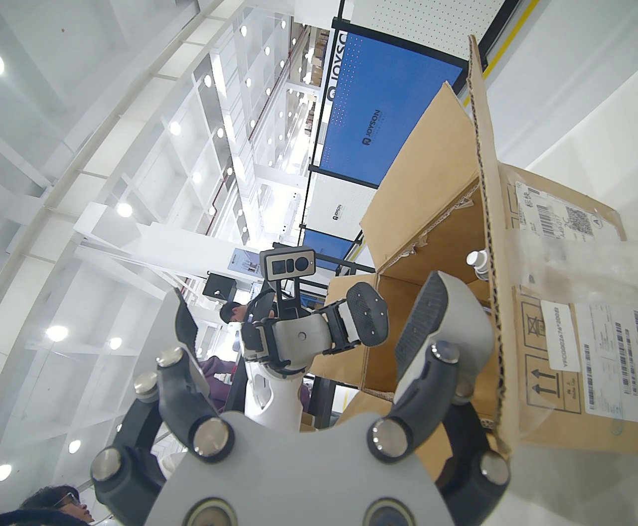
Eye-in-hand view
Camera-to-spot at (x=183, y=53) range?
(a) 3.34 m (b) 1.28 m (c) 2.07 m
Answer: a
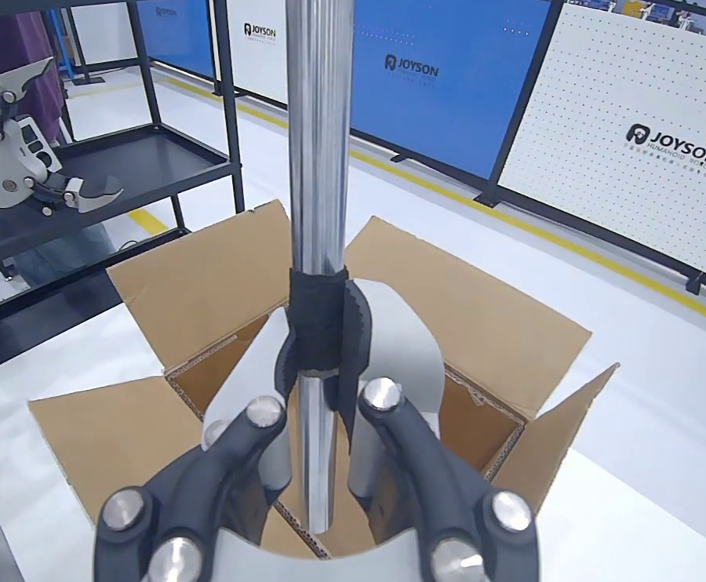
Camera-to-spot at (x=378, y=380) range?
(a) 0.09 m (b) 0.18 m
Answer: a
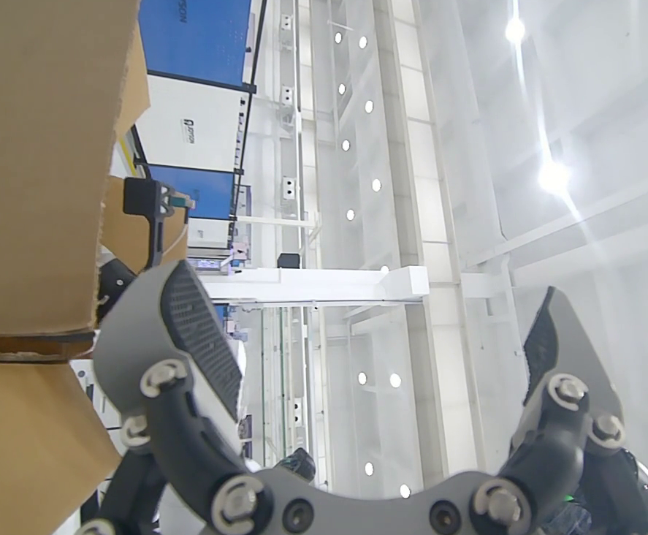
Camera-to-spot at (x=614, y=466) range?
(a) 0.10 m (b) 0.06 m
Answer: b
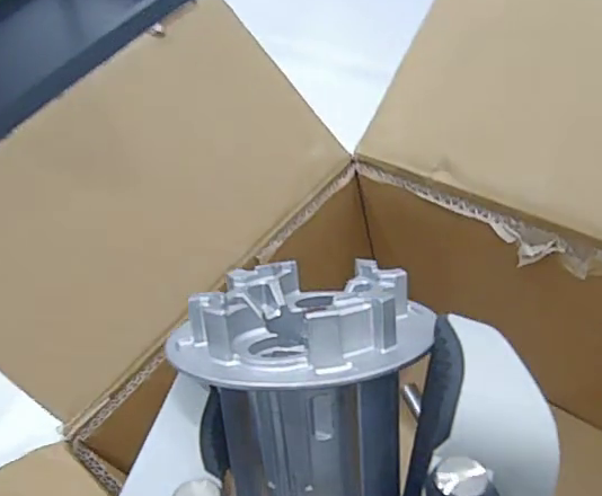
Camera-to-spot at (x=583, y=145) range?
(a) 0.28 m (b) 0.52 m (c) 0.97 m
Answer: a
